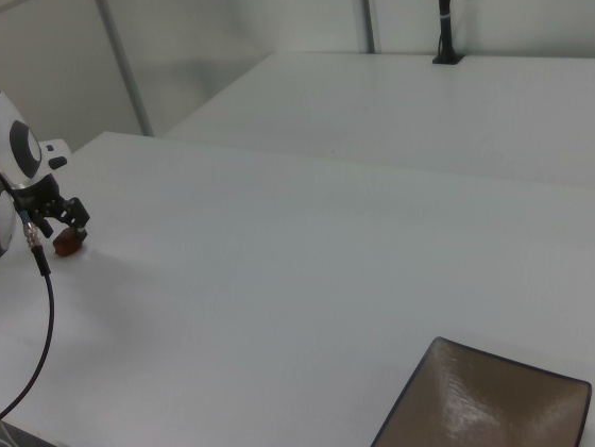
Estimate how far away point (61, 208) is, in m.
1.264
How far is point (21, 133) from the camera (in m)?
1.091
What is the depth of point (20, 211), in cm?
130.0
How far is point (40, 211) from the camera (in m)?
1.284
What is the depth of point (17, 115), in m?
1.147
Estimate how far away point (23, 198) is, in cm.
122.1
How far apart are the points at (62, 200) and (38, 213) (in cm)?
5.7
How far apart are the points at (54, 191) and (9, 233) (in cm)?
54.4
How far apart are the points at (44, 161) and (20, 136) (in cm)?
11.8
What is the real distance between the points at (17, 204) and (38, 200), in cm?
9.0
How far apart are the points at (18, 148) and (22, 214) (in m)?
0.285
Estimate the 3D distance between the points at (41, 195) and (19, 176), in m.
0.154
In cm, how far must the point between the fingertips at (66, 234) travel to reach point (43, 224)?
5.1
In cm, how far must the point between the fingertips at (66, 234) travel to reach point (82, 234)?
5.2
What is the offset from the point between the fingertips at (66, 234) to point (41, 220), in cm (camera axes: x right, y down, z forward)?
-4.6, -2.9, -1.2
